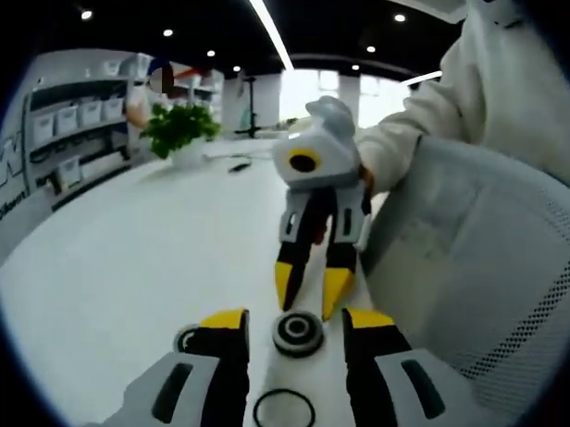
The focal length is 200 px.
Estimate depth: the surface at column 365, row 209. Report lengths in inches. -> 6.8 in
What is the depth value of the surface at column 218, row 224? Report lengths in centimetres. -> 33.4 cm
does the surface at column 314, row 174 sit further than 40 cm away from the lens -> no
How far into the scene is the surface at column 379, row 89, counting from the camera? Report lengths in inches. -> 153.7 in
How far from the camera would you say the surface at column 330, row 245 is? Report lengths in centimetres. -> 16.7 cm
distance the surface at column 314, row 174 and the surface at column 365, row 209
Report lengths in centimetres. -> 5.8 cm
